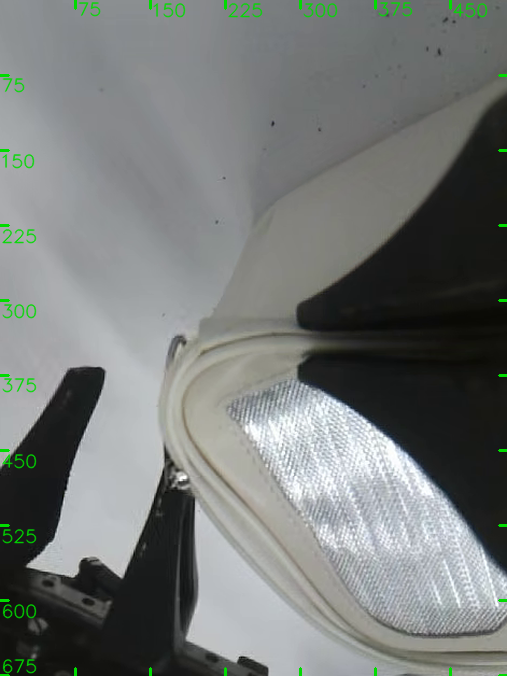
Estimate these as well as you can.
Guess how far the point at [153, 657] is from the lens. 0.153m.
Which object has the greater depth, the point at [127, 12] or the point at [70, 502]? The point at [70, 502].
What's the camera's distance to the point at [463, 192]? 0.063m.
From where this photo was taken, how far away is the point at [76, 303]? 0.282m.
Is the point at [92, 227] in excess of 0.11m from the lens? Yes.
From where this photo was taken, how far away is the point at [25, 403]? 0.329m.
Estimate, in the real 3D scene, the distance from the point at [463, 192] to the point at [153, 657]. 0.151m.
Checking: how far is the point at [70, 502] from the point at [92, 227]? 0.225m.
